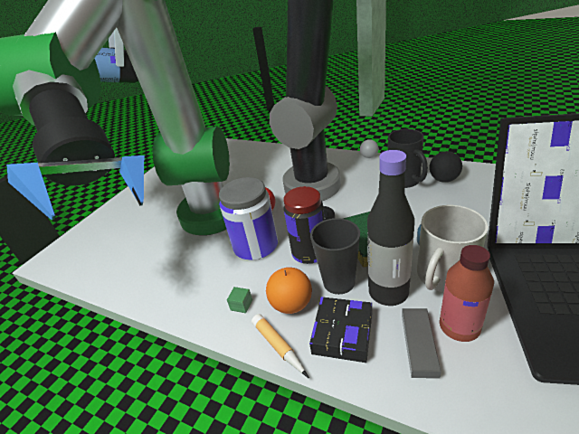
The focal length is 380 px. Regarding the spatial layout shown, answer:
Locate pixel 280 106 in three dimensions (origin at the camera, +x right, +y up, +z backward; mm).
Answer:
(-15, 200, -684)

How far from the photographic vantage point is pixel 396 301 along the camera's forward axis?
1.803ft

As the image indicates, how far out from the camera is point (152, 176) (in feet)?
3.200

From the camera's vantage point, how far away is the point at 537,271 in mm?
553

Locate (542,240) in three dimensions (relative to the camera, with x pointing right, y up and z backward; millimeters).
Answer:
(388, -37, -583)

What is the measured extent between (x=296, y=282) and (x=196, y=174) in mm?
282

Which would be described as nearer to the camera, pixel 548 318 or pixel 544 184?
pixel 548 318

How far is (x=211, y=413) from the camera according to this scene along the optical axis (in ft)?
3.654

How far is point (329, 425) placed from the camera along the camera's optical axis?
1.043 m

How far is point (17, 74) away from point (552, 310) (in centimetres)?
75.1

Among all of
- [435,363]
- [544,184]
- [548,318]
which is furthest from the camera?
[544,184]

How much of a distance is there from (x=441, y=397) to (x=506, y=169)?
0.332 meters

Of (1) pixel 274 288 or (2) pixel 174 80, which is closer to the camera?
(1) pixel 274 288

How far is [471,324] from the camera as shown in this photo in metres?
0.472

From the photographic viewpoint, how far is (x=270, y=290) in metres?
0.542

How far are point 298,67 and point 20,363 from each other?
1434mm

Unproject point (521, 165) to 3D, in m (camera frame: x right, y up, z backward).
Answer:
(0.336, 0.074, -0.550)

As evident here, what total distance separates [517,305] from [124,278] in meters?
0.627

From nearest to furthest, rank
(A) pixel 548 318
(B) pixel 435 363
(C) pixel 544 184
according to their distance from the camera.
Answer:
(B) pixel 435 363 < (A) pixel 548 318 < (C) pixel 544 184

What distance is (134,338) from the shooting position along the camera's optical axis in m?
1.370

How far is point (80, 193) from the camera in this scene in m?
2.298

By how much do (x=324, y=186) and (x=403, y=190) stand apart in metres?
0.319

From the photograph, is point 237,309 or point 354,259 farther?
point 237,309
